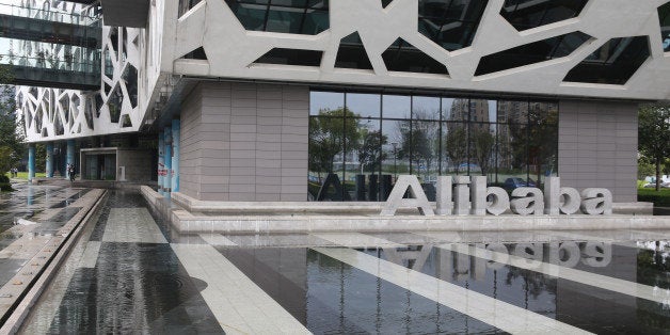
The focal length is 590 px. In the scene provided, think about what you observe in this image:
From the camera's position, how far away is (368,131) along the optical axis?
27.1 m

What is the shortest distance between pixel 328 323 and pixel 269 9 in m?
17.6

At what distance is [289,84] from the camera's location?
25.1 meters

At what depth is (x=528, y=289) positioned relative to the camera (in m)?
9.74

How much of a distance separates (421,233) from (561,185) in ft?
45.3

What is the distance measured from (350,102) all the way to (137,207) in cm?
1127

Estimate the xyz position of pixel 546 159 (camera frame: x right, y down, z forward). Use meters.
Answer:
(10.52, -0.40, 29.14)

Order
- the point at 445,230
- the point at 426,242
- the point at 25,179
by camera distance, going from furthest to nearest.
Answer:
the point at 25,179, the point at 445,230, the point at 426,242

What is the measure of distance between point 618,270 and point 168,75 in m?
17.3

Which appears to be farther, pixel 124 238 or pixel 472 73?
pixel 472 73

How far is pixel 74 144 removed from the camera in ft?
248

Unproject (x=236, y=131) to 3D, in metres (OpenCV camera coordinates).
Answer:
(-4.14, -1.50, 24.61)

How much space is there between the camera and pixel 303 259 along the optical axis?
1268 cm

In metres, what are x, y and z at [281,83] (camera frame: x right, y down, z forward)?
(-2.28, -3.54, 24.81)

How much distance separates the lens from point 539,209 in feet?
66.8

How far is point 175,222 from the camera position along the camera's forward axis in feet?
61.0

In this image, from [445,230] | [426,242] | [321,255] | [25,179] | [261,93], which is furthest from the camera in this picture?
[25,179]

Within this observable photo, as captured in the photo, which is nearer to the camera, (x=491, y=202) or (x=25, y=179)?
(x=491, y=202)

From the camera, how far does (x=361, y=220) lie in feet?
59.6

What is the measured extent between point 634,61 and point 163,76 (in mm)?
21150

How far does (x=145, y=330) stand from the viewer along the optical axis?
22.9 feet

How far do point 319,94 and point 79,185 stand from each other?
39.6m

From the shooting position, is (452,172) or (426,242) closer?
(426,242)
